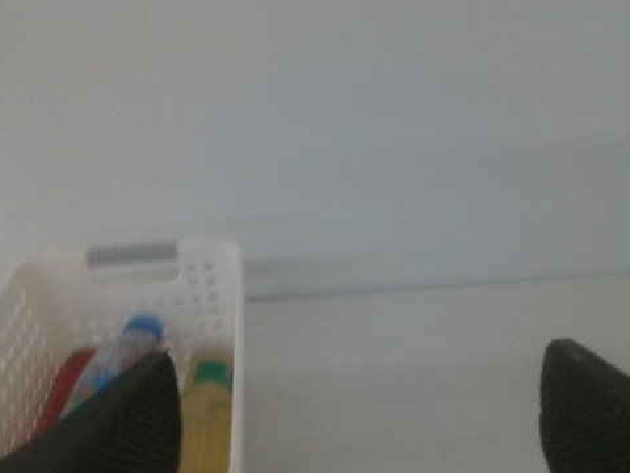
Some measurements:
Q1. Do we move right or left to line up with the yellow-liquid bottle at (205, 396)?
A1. left

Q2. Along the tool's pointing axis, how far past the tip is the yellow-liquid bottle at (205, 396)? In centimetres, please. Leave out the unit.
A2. 30.7

